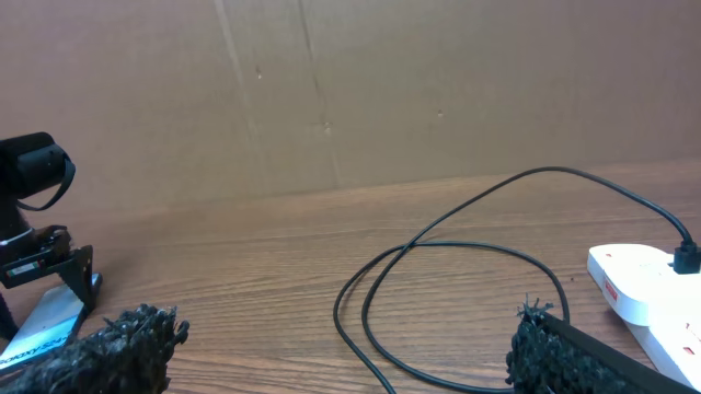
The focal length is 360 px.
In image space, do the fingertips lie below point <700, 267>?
yep
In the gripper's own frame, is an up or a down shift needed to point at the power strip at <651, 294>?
down
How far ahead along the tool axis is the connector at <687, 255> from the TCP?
approx. 14.0 centimetres
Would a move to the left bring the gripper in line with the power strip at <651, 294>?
nope
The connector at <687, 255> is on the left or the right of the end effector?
right
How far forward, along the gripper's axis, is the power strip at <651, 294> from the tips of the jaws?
approx. 13.3 centimetres
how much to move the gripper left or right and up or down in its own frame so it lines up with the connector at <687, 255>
right by 24.0 centimetres, down by 7.1 centimetres
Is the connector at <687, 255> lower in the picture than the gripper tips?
nope
